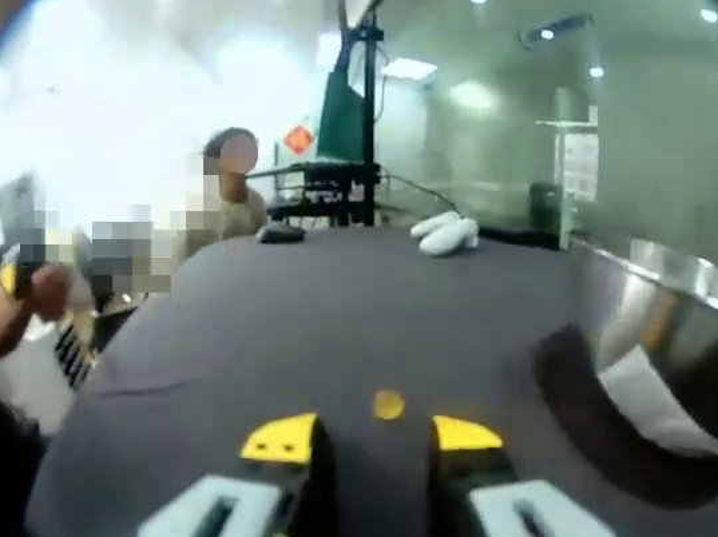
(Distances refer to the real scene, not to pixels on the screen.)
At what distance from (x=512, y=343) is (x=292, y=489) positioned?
0.610ft

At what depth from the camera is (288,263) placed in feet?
1.30

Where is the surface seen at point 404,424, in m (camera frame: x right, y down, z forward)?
(0.021, 0.075, 0.120)

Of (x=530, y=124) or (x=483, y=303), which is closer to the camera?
(x=483, y=303)

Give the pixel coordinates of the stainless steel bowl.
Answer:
(690, 334)

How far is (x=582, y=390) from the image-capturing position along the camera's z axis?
0.398 feet

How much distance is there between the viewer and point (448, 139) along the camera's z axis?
2.890 feet

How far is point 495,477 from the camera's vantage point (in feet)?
0.18

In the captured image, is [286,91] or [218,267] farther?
[286,91]

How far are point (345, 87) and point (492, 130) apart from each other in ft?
1.43

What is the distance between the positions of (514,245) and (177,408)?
1.968 feet

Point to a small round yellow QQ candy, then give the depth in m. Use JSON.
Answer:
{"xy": [387, 404], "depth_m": 0.131}

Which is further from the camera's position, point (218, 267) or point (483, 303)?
point (218, 267)

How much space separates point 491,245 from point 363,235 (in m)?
0.27

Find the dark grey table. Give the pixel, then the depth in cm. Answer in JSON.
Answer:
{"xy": [337, 314], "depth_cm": 23.8}

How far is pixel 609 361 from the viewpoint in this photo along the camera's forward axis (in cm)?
7.8

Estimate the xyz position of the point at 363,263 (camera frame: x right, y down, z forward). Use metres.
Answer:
(0.006, -0.007, 0.388)

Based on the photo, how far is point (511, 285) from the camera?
305 mm

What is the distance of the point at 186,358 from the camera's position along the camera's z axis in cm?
16.9

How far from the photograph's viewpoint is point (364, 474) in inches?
3.63
